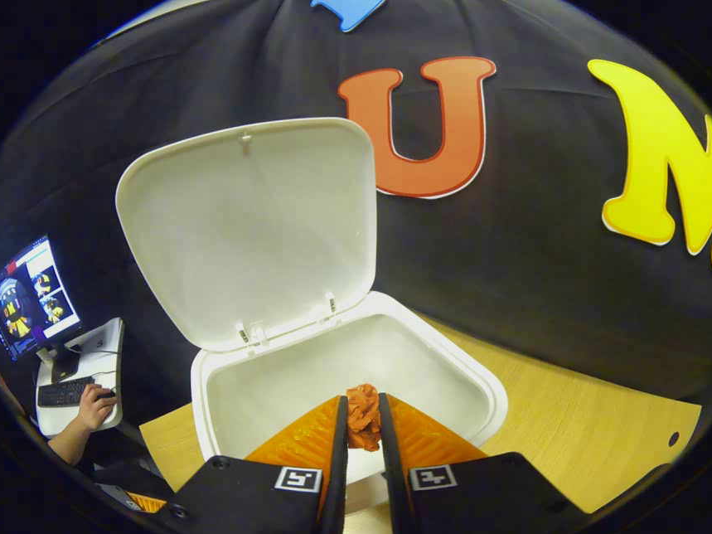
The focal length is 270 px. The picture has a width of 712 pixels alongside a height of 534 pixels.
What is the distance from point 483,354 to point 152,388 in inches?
42.80

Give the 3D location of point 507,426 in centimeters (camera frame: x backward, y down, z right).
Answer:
(-30.4, 29.1, 24.6)

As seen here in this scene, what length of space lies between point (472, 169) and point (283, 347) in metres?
0.375

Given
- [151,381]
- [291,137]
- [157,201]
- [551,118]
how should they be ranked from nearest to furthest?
[157,201] → [291,137] → [551,118] → [151,381]

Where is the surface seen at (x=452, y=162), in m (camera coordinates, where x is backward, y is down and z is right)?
(-0.370, -0.188, 0.151)

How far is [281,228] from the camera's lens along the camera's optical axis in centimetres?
21.1

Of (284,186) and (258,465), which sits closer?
(258,465)

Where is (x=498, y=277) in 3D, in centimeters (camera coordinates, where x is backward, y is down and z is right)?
(-39.1, 1.7, 23.3)

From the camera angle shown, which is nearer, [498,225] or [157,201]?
[157,201]

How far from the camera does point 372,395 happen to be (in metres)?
0.133

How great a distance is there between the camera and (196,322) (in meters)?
0.200

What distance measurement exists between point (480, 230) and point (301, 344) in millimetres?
325

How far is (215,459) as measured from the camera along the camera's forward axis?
60mm

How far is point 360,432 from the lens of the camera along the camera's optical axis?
0.352ft

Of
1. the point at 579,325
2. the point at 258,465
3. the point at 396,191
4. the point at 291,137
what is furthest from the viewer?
the point at 396,191

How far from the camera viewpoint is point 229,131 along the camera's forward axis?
5.94 inches

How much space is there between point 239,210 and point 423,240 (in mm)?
360

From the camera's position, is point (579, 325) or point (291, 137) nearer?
point (291, 137)

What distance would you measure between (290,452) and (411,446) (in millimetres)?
49

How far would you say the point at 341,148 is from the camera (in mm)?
203

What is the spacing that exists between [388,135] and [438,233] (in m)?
0.223

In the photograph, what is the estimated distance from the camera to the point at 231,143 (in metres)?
0.157

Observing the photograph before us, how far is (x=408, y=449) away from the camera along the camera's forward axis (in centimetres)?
8.1
